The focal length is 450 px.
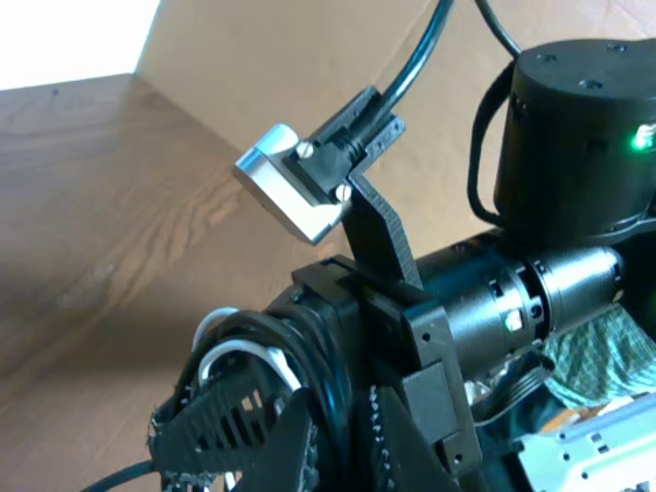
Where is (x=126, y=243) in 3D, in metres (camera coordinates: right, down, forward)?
(-0.255, -0.003, 0.564)

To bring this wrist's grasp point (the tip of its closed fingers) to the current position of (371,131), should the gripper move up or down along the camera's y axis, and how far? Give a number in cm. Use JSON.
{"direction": "up", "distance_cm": 7.5}

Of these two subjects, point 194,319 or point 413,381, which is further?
point 194,319

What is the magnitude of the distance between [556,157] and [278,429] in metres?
0.129

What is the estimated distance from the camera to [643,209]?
0.534 ft

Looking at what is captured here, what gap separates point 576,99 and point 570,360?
118.5 centimetres

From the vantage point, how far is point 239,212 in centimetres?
76.3

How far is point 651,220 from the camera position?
172 millimetres

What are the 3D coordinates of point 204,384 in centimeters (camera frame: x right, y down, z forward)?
(-4.6, 5.2, 16.6)

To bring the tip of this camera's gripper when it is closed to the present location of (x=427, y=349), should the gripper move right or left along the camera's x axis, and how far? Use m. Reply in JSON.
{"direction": "right", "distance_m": 0.031}

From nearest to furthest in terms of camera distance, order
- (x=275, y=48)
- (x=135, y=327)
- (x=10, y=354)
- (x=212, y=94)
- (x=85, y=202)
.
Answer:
(x=10, y=354)
(x=135, y=327)
(x=85, y=202)
(x=275, y=48)
(x=212, y=94)

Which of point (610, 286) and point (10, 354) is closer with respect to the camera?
point (610, 286)

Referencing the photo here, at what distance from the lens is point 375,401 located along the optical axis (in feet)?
0.267

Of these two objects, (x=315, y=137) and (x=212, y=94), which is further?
(x=212, y=94)

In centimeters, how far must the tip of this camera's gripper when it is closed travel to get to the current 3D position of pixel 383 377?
6.4

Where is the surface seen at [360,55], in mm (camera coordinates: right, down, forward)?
(59, -349, 808)

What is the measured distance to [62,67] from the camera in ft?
2.405

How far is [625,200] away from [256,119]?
2.700 ft

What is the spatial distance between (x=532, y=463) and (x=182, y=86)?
2.874 feet

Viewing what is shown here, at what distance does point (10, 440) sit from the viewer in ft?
1.130

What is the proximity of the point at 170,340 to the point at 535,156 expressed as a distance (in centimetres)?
44.4

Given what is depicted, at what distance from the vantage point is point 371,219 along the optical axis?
6.42 inches

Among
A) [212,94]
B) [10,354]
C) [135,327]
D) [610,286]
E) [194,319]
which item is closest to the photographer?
[610,286]

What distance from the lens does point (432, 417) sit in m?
0.144

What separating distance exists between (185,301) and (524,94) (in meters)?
0.483

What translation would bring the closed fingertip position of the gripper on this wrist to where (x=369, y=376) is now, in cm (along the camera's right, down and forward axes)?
(1.5, 1.5, 7.0)

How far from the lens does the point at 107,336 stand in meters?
0.454
